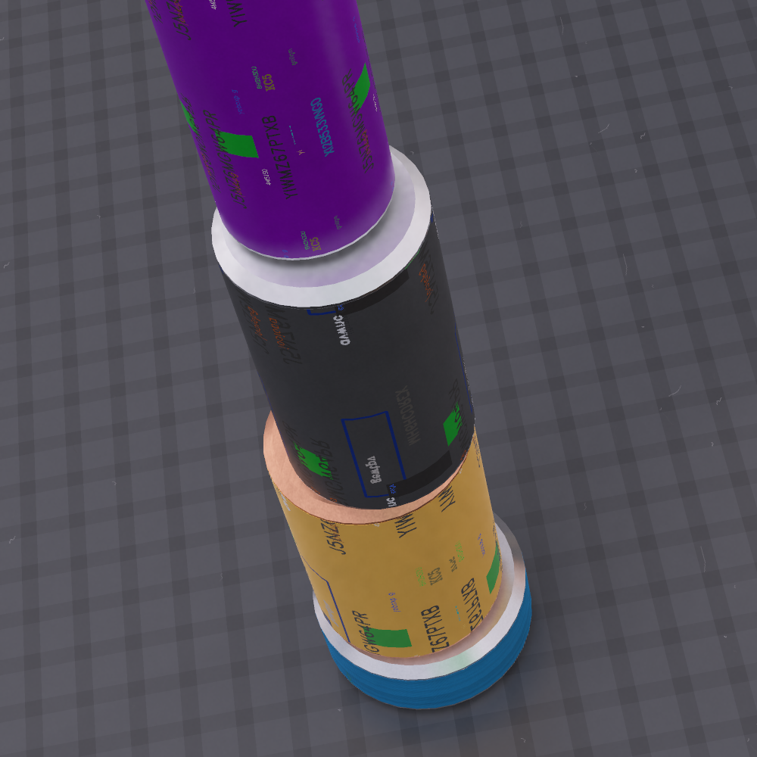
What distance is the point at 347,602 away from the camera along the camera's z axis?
707 millimetres

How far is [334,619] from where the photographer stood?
0.732 meters

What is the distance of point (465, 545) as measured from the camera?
69.2cm

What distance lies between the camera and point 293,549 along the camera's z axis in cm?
81.6

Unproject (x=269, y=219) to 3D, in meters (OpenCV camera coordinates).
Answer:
(-0.030, -0.045, 0.538)

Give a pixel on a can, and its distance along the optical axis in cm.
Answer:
(360, 354), 57.3 cm

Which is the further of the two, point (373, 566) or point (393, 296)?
point (373, 566)

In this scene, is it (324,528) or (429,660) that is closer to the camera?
(324,528)

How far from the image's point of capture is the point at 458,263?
34.99 inches

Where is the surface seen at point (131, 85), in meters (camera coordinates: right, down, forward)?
(-0.127, -0.150, 0.987)

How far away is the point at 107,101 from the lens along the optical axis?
98.4 cm

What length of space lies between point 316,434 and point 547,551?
0.211m

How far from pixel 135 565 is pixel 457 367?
254 mm

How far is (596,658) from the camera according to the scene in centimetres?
76.5

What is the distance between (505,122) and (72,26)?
0.811 feet

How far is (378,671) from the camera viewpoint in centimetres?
74.1

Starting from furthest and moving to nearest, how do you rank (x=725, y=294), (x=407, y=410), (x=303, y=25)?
(x=725, y=294)
(x=407, y=410)
(x=303, y=25)
